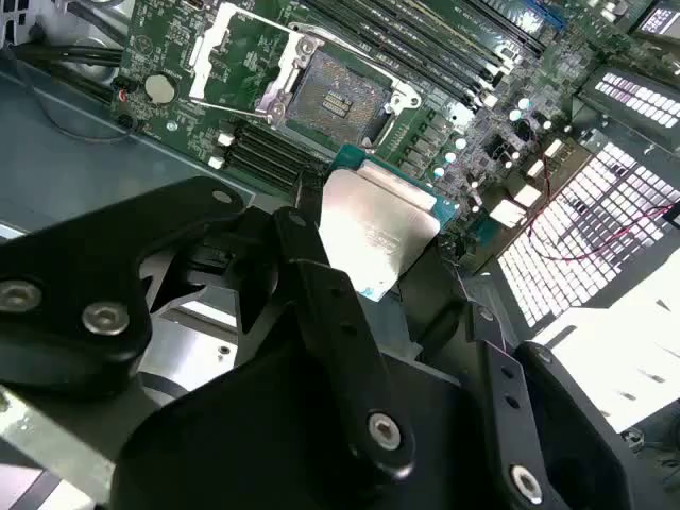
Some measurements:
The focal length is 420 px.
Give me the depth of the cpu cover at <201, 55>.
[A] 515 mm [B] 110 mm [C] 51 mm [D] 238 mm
[D] 238 mm

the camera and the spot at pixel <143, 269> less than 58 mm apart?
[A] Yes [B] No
[B] No

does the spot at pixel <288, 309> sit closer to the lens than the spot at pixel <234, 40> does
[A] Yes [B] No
[A] Yes

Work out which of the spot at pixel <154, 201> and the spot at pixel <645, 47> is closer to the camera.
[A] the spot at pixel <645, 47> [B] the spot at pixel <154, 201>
[B] the spot at pixel <154, 201>

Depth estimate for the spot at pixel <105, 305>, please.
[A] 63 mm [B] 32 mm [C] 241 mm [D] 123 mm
[A] 63 mm

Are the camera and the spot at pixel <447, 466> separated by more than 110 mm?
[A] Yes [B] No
[B] No

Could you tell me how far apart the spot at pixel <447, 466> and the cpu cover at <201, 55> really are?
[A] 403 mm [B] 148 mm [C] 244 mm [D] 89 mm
[C] 244 mm

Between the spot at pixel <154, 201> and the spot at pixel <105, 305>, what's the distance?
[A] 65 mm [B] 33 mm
[B] 33 mm

